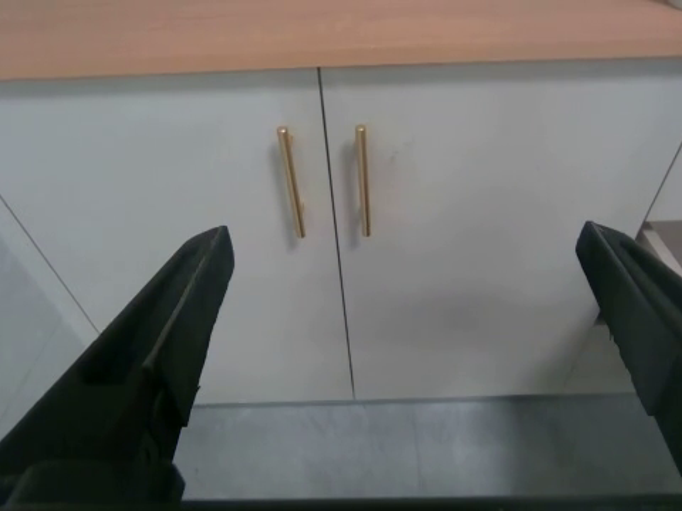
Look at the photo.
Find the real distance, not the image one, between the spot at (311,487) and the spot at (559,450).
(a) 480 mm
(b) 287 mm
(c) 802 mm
(a)
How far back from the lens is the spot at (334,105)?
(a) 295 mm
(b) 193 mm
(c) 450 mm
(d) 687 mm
(c)
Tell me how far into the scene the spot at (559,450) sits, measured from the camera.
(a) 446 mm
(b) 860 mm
(b)
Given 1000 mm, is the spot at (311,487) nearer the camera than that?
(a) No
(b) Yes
(b)
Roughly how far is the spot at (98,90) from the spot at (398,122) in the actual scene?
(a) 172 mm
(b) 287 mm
(b)
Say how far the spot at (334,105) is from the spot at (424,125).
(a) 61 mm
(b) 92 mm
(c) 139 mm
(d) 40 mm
(b)
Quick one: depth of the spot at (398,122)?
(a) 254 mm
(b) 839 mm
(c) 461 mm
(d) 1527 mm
(c)
